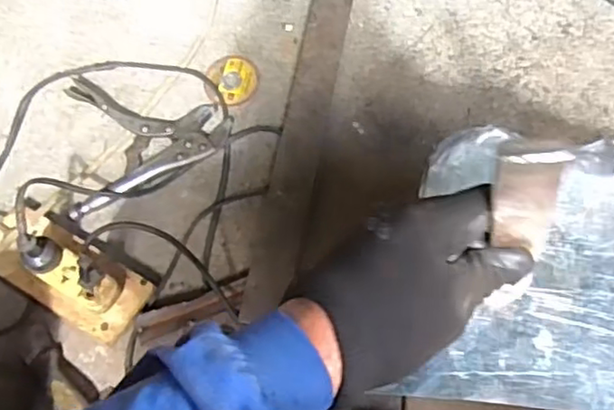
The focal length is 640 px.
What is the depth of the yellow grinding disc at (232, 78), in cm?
81.1
